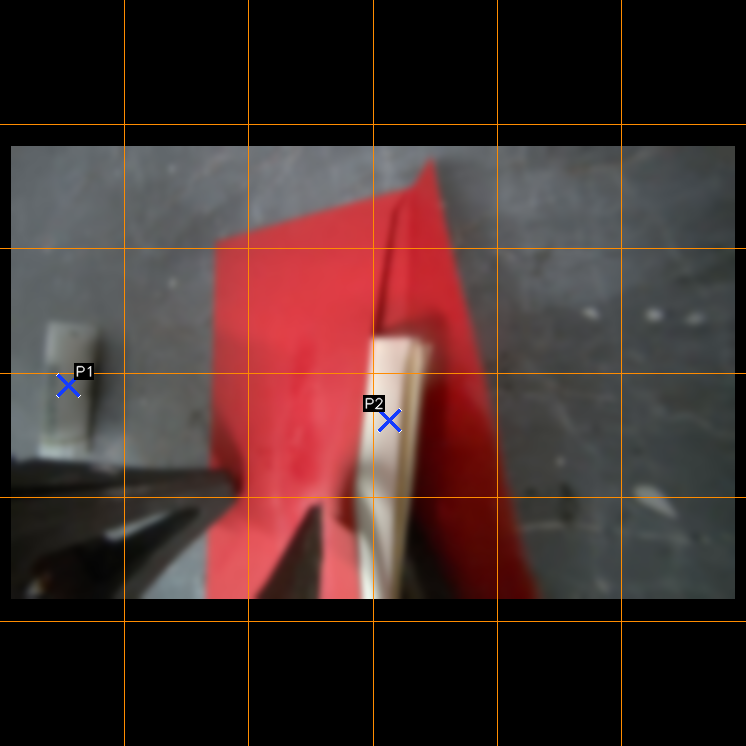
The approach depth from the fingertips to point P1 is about 104 mm.
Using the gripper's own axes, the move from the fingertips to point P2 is 12 mm to the right, 36 mm up and 8 mm forward.
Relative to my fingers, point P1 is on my left.
